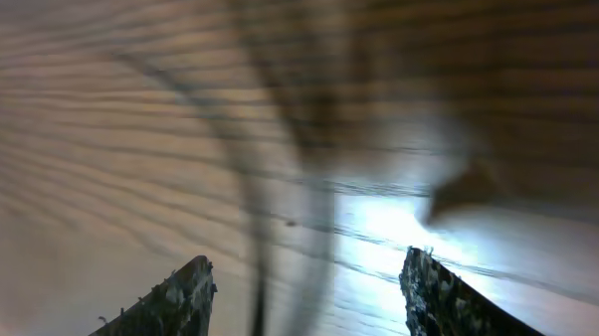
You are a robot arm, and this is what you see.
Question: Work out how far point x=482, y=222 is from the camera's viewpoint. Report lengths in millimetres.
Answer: 99 millimetres.

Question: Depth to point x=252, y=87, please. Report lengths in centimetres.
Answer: 12.0 centimetres.

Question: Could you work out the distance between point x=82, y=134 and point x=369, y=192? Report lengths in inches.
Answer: 6.5 inches.

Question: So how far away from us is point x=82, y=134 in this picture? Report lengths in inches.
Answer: 7.1 inches.

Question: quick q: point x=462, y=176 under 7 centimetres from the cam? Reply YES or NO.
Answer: NO.

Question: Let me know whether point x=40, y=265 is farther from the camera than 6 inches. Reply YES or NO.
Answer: YES.

